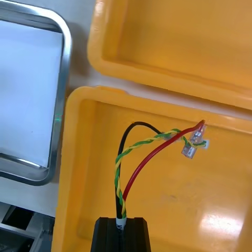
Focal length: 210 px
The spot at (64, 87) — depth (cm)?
The depth is 27.2 cm.
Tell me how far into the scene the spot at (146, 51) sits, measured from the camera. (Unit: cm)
Looks like 27.5 cm.
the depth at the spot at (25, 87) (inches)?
It's 12.2 in away.
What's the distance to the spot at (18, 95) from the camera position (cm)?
31.5 cm.
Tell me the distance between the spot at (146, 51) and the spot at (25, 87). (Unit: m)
About 0.188 m apart.
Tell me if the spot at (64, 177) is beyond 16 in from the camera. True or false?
false
